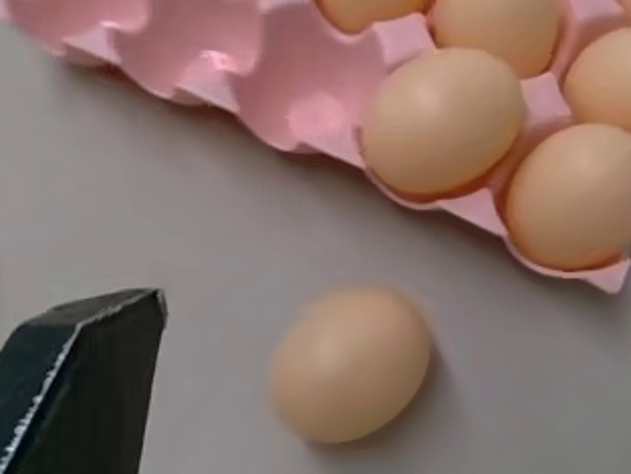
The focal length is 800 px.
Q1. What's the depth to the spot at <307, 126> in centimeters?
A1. 26.5 centimetres.

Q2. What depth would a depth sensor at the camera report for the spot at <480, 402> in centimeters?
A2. 22.7 centimetres.

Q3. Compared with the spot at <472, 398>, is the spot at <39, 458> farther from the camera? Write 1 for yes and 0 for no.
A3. 0

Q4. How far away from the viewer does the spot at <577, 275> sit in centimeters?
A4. 22.3 centimetres.

